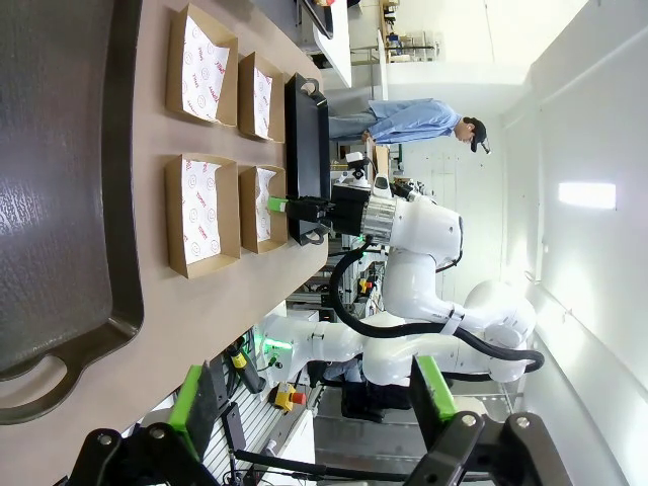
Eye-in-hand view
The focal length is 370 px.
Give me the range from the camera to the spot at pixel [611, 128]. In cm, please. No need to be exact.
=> That's 216 cm.
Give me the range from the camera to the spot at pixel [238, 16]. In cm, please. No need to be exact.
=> That's 53 cm.
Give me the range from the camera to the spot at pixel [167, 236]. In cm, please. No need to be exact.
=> That's 40 cm.
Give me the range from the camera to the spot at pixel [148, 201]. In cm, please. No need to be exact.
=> That's 37 cm.
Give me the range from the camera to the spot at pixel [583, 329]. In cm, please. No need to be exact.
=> That's 261 cm.
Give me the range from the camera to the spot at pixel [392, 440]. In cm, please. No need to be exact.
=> That's 338 cm.
